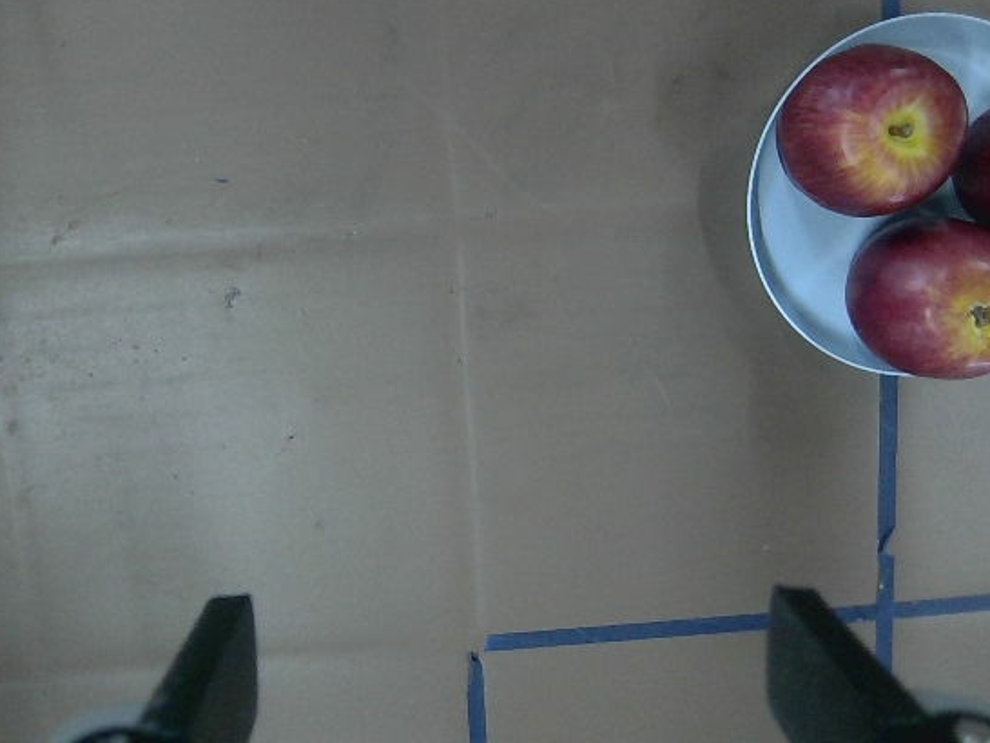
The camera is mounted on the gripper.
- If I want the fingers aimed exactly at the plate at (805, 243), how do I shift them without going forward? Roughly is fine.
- 0.18 m to the right, then 0.07 m up
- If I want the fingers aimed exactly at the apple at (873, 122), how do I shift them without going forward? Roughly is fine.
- 0.18 m to the right, then 0.12 m up
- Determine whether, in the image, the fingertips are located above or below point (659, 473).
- below
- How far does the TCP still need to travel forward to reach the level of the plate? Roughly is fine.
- 0.29 m
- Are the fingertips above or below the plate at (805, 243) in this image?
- below
